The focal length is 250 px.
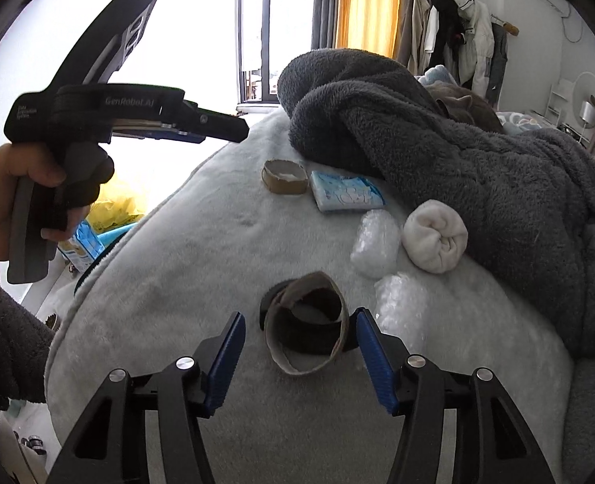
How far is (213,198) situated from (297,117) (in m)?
0.157

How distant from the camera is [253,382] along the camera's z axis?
4.56 inches

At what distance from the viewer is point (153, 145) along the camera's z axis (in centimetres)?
120.4

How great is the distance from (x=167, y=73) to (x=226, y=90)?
2.696ft

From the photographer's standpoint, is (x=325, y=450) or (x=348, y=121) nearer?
(x=325, y=450)

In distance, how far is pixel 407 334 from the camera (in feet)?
0.395

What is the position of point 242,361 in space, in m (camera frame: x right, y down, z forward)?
(-0.032, 0.067, 0.125)

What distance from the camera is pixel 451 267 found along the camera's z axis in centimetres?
18.5

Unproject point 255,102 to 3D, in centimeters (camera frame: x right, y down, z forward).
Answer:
(-41.1, -137.7, 210.8)

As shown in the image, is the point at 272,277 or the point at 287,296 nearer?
the point at 287,296

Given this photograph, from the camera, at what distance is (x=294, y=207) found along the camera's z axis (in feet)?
0.783

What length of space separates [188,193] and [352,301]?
0.216 meters

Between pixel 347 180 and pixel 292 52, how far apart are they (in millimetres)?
2262

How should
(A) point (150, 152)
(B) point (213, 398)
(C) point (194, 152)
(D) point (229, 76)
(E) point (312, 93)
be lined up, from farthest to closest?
(D) point (229, 76) > (C) point (194, 152) > (A) point (150, 152) > (E) point (312, 93) > (B) point (213, 398)

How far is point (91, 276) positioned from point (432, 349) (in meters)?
0.293

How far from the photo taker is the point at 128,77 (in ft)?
2.688

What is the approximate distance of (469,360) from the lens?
0.416 feet

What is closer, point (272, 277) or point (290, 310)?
point (290, 310)

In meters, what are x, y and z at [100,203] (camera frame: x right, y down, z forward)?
(-0.839, -0.174, 0.781)

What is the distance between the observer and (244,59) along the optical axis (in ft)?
5.999

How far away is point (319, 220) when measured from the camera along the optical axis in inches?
9.05

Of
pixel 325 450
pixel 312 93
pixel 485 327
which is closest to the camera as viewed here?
pixel 325 450

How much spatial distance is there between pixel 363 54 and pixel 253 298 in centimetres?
37.7
